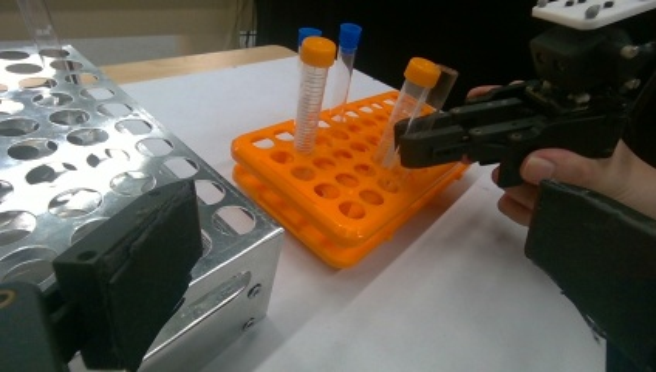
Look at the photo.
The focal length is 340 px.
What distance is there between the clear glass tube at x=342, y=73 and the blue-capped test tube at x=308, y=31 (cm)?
5.0
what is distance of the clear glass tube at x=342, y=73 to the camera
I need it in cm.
27.8
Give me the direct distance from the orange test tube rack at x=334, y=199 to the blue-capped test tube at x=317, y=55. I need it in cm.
9.0
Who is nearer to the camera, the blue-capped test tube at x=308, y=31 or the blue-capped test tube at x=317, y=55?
blue-capped test tube at x=317, y=55
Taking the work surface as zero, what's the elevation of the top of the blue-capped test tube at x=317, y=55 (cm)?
13.0
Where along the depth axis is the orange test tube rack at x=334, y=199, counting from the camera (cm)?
22.1
